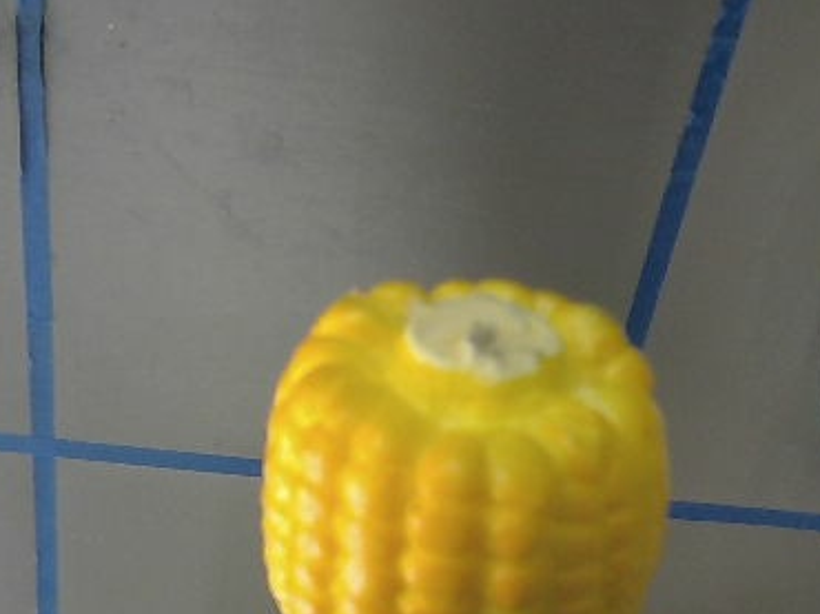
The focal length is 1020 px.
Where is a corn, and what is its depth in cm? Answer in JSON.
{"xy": [466, 493], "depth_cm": 10.7}
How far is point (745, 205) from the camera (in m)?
0.389
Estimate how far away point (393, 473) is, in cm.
10.8
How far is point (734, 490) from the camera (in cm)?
45.7
